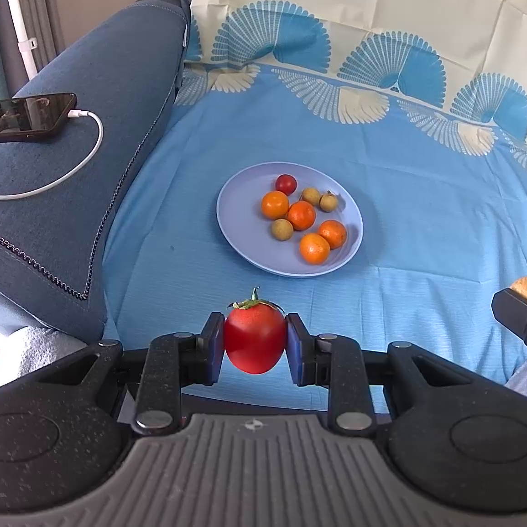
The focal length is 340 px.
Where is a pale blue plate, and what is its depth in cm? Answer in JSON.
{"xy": [244, 227], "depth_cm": 43.3}
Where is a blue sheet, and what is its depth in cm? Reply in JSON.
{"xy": [454, 225], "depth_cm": 48.9}
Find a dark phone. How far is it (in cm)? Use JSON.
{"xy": [26, 117], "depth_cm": 28.7}
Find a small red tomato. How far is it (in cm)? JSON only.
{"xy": [284, 184], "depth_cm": 46.9}
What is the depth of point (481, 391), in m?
0.06
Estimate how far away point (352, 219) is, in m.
0.45
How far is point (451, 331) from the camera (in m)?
0.37
